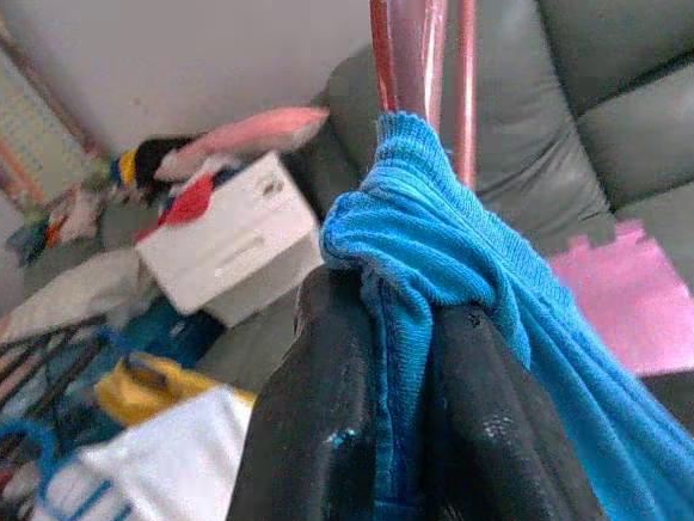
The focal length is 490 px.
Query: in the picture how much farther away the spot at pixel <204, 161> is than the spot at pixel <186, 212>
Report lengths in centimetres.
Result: 16.4
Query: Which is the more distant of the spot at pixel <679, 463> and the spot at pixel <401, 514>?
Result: spot at pixel <679, 463>
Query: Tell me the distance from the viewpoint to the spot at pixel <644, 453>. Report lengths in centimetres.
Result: 9.3
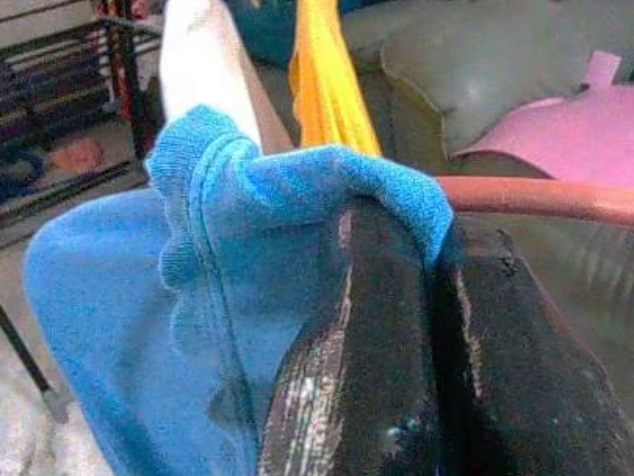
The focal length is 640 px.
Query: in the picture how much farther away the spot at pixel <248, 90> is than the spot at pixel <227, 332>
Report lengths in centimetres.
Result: 73.7
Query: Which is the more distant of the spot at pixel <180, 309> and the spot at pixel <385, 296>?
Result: spot at pixel <180, 309>
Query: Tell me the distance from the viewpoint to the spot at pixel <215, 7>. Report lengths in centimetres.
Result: 81.6
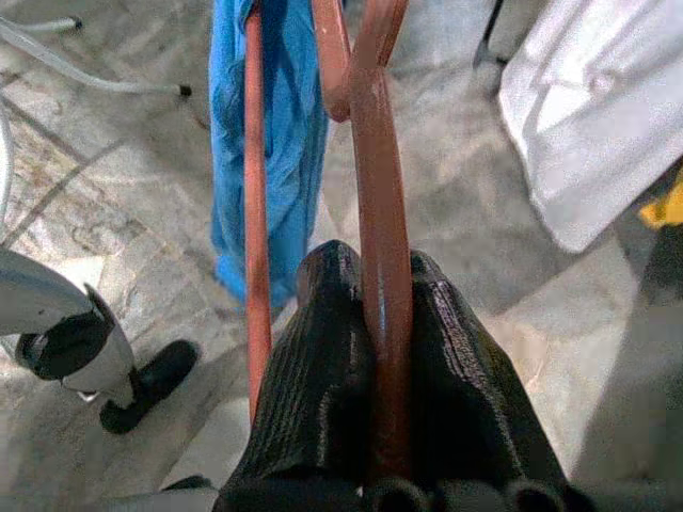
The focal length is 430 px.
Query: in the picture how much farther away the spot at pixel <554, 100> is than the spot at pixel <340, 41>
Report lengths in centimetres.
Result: 65.3
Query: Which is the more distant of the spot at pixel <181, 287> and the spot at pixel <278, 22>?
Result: spot at pixel <181, 287>
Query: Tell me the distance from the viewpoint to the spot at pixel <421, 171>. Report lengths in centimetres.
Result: 101.4
